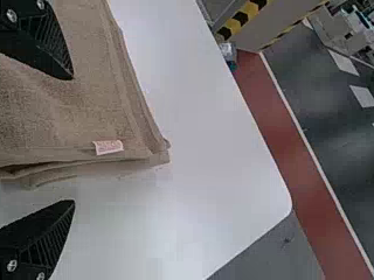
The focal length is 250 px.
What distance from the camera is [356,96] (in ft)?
18.69

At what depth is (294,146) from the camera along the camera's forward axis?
2542 mm

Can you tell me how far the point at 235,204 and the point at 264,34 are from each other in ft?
8.43

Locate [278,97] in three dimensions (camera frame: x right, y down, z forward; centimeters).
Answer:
(99.5, -46.6, 281.7)

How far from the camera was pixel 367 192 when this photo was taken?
3444mm

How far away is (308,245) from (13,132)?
2225 mm

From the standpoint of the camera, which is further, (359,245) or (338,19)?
(338,19)

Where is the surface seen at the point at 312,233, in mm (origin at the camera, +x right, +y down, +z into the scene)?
(1004, 755, 2082)

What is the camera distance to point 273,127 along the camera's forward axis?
2.42 m

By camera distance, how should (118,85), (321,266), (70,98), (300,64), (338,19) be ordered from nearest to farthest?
(70,98) → (118,85) → (321,266) → (300,64) → (338,19)

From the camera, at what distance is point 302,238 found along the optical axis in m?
1.95

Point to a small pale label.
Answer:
[109,146]

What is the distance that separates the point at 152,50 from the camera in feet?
1.29

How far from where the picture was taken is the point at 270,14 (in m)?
2.25

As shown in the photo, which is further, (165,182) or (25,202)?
(165,182)

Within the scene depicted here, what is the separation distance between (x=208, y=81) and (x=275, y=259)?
5.128ft

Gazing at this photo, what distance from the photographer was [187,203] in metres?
0.31
